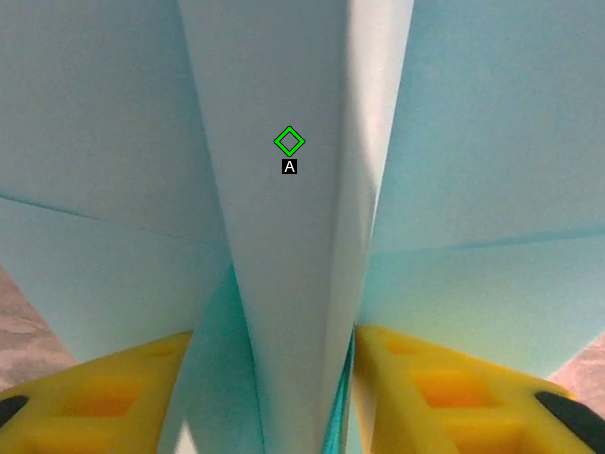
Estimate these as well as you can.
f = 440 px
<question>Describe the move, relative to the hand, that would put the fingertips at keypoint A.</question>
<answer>0.1 inches right, then 1.8 inches up, then 0.0 inches forward</answer>
